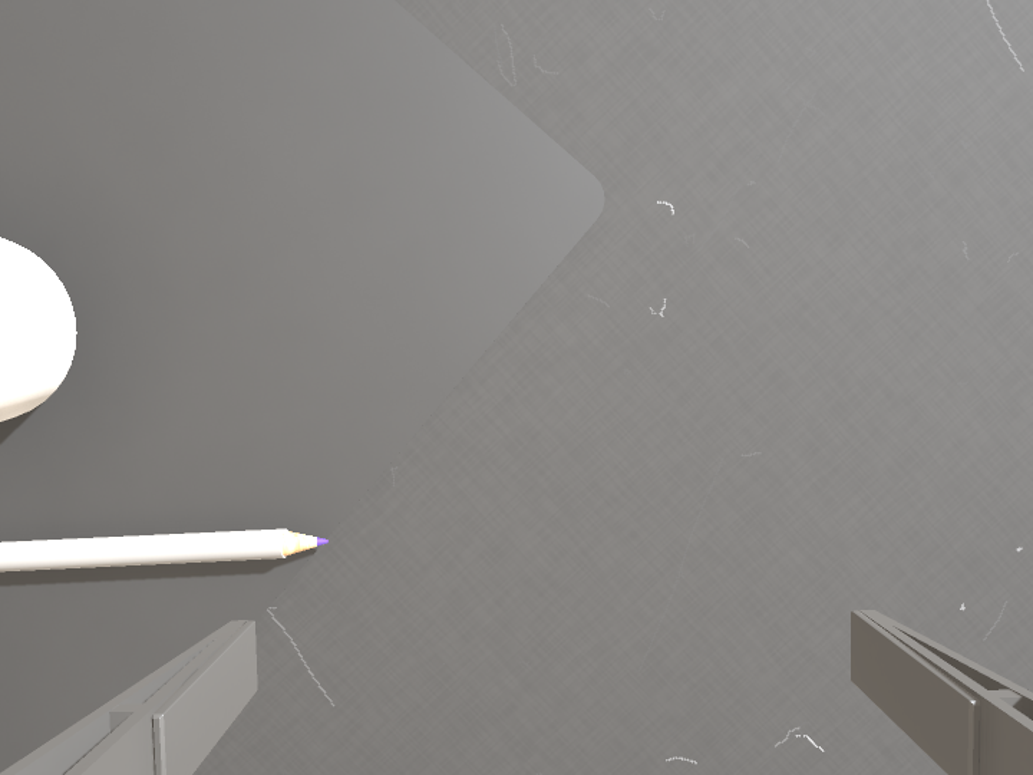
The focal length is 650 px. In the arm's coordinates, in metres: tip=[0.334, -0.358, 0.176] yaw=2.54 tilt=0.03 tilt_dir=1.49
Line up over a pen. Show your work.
Pen: pixel (154, 550)
Spot straight below the gripper: (530, 497)
Gap right in the image: about -0.122 m
Gap up in the image: about -0.012 m
Image right, in the arm's axes = (cos(yaw), sin(yaw)) = (cos(2.54), sin(2.54)) = (-0.824, 0.566)
Image up, in the arm's axes = (-sin(yaw), cos(yaw)) = (-0.566, -0.824)
Move = gap right * image right + gap up * image up = -0.122 * (-0.824, 0.566) + (-0.012) * (-0.566, -0.824) = (0.107, -0.059) m
Goal = tip + move = (0.334, -0.358) + (0.107, -0.059) = (0.441, -0.417) m
Length of the move = sqrt(0.107^2 + (-0.059)^2) = 0.122 m
Lined up to begin with (within 0.02 m)? 0.122 >= 0.02, so no
